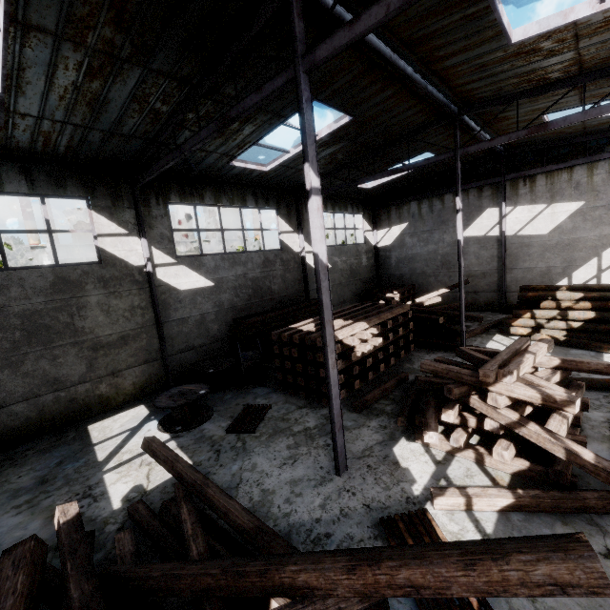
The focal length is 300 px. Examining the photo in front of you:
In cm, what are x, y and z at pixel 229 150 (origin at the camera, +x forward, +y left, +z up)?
(1036, 257, 526)

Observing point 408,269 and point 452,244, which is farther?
point 408,269

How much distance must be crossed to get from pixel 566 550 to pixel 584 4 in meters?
9.29

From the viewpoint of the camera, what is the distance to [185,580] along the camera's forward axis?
10.5ft

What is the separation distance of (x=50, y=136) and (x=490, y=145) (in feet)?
42.0

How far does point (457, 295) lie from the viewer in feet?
62.4

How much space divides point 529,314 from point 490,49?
9.81 metres

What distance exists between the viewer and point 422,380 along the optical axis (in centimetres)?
703

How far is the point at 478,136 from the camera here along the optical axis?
502 inches

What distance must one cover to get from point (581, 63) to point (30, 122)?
13.7m

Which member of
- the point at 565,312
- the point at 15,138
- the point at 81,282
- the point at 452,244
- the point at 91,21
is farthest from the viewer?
the point at 452,244

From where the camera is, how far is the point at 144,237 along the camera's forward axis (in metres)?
10.5

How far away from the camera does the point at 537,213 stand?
51.4ft

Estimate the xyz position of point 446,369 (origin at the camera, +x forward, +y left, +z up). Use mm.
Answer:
(6352, -2948, -1340)

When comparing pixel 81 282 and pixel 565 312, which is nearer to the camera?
pixel 81 282

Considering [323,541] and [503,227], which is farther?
[503,227]

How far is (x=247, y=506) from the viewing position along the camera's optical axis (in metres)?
5.48

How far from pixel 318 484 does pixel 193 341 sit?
26.8 ft

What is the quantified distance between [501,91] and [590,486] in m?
10.4

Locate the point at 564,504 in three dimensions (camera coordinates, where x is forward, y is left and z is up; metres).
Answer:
(4.65, -3.96, -3.05)

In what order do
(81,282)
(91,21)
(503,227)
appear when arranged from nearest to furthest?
(91,21)
(81,282)
(503,227)

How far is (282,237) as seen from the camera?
51.0ft

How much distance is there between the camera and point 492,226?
56.1 ft
